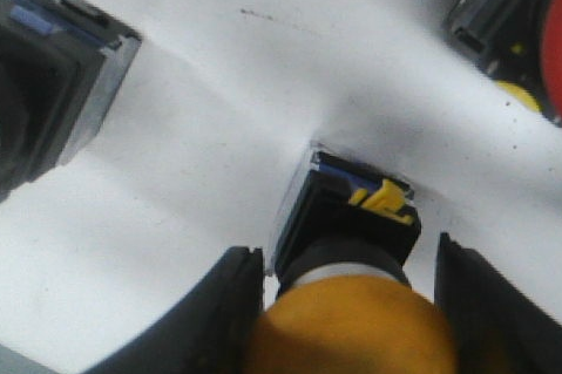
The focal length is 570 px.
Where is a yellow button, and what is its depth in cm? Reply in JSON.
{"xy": [350, 365], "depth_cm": 9.7}
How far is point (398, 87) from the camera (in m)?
0.159
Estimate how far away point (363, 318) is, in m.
0.098
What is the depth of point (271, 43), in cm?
15.5
